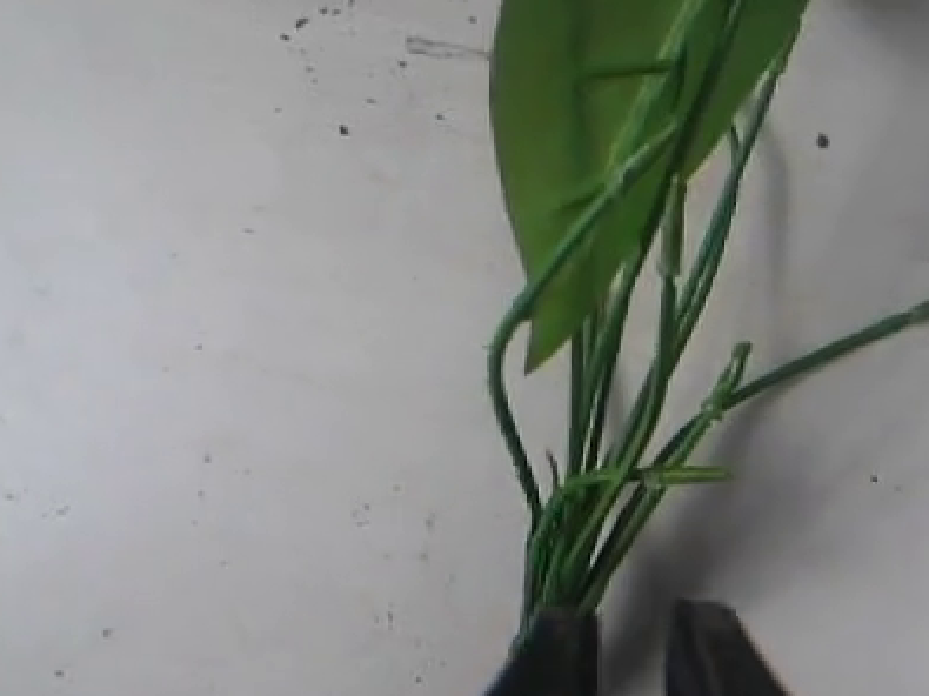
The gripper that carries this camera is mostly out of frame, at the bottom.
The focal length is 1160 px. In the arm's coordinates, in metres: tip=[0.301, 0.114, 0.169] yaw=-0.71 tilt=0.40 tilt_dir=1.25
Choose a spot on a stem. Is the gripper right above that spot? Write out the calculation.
Stem: pixel (598, 502)
Going straight down, the gripper lands at: (736, 507)
Error right in the image ≈ -0.029 m
Error up in the image ≈ 0.004 m
Image right, in the arm's axes = (cos(yaw), sin(yaw)) = (cos(-0.71), sin(-0.71)) = (0.758, -0.652)
Image up, in the arm's axes = (-sin(yaw), cos(yaw)) = (0.652, 0.758)
Move = error right · image right + error up · image up = -0.029 · (0.758, -0.652) + 0.004 · (0.652, 0.758) = (-0.019, 0.022) m
Target = tip + move = (0.301, 0.114) + (-0.019, 0.022) = (0.282, 0.136) m
Length of the move = √((-0.019)² + 0.022²) = 0.029 m
Lined up (within 0.02 m)? 0.029 ≥ 0.02, so no
